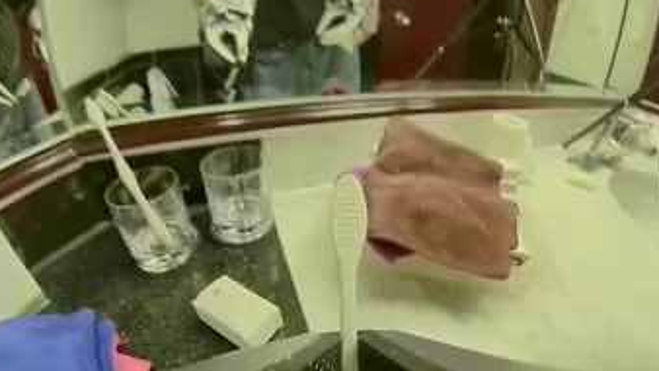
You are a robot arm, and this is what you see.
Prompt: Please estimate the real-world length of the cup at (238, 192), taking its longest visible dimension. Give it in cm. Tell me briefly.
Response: Approximately 11.9 cm.

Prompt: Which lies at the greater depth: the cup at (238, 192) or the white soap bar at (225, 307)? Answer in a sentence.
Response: The cup is further away.

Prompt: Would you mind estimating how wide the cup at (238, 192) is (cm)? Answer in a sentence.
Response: It's about 6.5 cm across.

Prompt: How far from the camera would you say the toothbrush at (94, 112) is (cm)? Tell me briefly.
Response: 25.6 cm, roughly.

